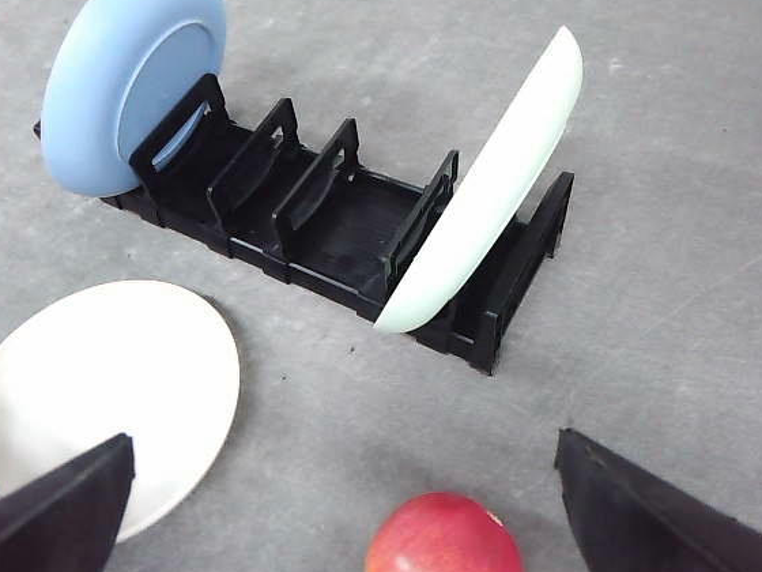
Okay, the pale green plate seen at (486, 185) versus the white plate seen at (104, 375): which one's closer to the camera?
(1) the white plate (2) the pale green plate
2
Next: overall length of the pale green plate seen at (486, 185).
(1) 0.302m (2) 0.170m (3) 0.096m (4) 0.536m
2
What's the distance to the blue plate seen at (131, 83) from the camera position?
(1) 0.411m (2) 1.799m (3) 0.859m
1
